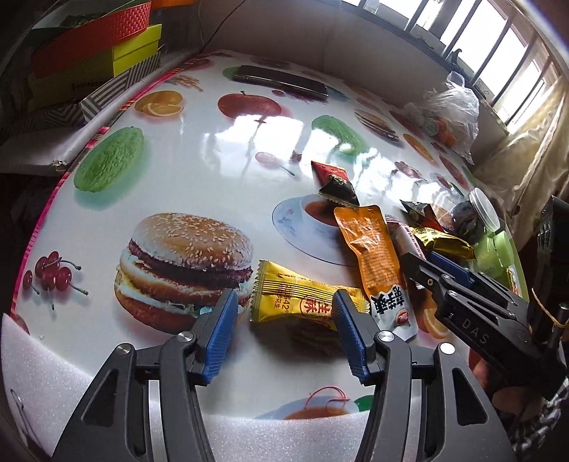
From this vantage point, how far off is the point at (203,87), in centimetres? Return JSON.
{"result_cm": 24.4}
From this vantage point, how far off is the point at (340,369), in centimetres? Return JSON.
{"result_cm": 12.5}
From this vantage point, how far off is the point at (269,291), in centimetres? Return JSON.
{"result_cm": 12.7}
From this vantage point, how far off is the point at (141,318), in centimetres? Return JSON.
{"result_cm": 10.7}
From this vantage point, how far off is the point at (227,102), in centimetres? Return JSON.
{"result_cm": 23.4}
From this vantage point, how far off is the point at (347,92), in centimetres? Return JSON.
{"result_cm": 37.7}
